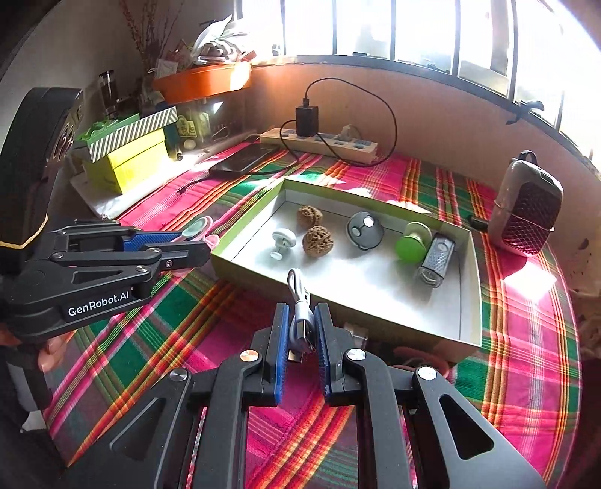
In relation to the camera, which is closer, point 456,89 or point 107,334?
point 107,334

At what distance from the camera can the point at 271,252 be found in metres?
0.23

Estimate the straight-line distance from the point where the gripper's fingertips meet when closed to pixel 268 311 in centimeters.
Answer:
7.1

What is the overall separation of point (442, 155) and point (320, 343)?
517 mm

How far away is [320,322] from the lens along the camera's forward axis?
4.01 inches

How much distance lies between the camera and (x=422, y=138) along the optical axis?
16.41 inches

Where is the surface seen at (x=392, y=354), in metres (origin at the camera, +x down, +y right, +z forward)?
(0.081, 0.074, 0.159)

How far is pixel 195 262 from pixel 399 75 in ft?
1.70

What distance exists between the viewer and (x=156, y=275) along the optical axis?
111 millimetres

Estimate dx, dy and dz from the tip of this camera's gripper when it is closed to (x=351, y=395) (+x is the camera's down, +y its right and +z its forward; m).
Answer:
(0.011, 0.016, -0.064)

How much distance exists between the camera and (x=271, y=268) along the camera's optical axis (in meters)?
0.23

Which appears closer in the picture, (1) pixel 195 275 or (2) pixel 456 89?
(1) pixel 195 275

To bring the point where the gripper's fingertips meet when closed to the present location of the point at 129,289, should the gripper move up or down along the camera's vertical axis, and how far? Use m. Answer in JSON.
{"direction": "up", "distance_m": 0.019}

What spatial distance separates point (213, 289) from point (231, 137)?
0.50 meters

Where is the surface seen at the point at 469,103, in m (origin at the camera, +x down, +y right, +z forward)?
(-0.305, 0.350, 0.300)

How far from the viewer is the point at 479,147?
34.8cm

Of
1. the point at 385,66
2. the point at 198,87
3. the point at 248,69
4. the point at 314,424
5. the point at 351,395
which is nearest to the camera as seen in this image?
the point at 351,395

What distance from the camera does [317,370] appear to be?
0.16m

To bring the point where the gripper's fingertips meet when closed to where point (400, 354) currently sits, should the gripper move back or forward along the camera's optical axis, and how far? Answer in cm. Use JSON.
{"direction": "forward", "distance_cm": 2.2}

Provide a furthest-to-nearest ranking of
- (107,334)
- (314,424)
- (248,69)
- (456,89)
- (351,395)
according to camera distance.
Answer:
(248,69)
(456,89)
(107,334)
(314,424)
(351,395)

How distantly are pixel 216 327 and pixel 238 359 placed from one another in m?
0.12

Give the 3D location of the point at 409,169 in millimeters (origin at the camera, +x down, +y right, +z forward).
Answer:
(-165, 222, 404)

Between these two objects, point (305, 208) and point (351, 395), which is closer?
point (351, 395)

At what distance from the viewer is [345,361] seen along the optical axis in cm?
7.6

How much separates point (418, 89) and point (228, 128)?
1.597 feet

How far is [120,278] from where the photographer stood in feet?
0.26

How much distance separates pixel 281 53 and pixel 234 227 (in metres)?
0.55
